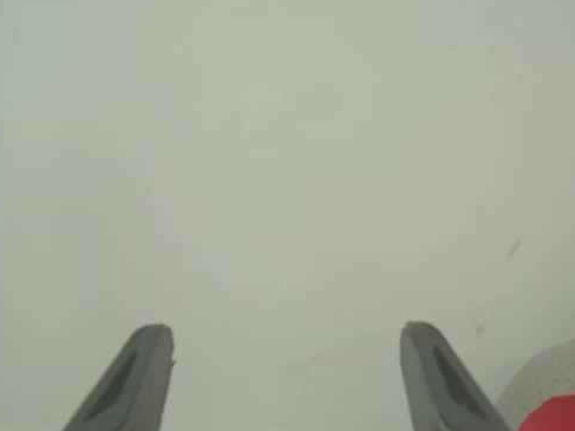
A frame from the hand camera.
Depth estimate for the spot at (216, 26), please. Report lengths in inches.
It's roughly 22.8 in from the lens.
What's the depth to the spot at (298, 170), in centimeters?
60.6 cm from the camera.
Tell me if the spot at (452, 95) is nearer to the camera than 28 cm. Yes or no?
No.
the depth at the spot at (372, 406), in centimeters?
67.9 cm or so.
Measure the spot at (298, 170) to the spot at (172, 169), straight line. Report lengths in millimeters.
It's about 132 mm.
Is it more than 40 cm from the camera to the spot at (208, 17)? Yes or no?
Yes.
